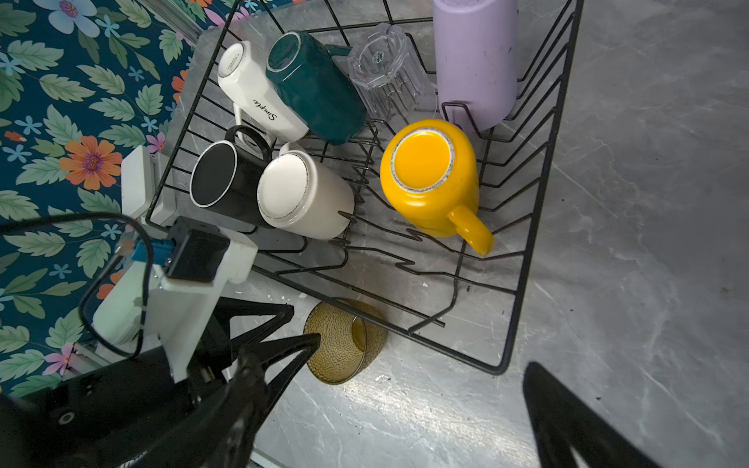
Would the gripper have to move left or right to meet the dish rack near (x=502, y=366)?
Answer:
right
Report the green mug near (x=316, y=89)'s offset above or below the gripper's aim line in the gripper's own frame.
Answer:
up 8.4 cm
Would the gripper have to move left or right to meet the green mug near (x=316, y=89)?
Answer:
left
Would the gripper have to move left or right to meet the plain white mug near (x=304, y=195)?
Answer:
left
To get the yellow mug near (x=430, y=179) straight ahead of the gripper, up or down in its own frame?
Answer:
up
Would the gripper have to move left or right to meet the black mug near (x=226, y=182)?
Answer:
left
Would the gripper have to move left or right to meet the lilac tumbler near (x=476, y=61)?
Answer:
right
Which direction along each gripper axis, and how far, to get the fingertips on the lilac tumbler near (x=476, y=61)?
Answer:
right 7.3 cm, then up 10.5 cm, then forward 19.2 cm
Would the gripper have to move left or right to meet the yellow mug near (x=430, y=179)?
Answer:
right
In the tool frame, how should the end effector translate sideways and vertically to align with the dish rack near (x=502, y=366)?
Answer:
right 7.0 cm, then down 5.9 cm
